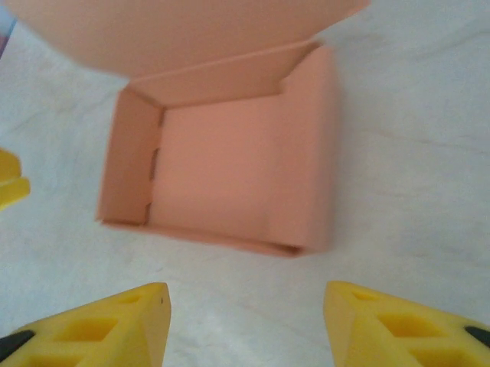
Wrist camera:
Input: Does the extended centerline of the gripper come within 3 cm of the salmon-orange thin-card paper box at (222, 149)?
(1) No
(2) Yes
Output: 2
Input: Should the end effector go left or right so it's aligned with the lid?
(1) right
(2) left
Output: 2
Input: Let me know the depth of the salmon-orange thin-card paper box.
(1) 34.5 cm
(2) 54.7 cm
(3) 21.8 cm
(4) 13.7 cm
Output: 3
Input: vertical offset, wrist-cam image, gripper line to the lid
(1) 7.2 cm down
(2) 7.2 cm up
Output: 2
